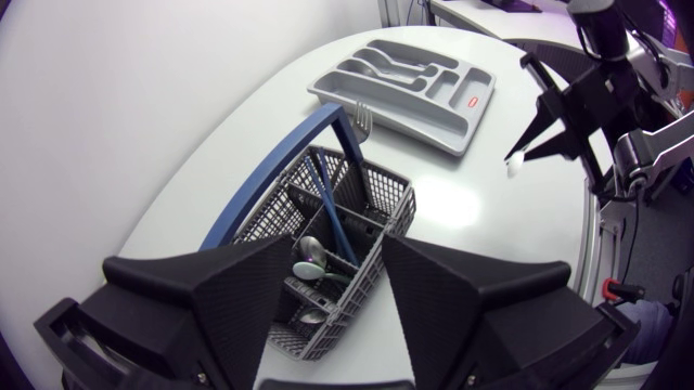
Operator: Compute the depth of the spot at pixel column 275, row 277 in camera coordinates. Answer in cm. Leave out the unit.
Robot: 9.1
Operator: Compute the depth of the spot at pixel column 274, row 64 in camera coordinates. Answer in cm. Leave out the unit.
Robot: 74.2
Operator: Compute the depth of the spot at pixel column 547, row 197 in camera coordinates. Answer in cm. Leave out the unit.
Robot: 30.2
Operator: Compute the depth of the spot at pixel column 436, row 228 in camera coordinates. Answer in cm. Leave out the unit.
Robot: 33.5
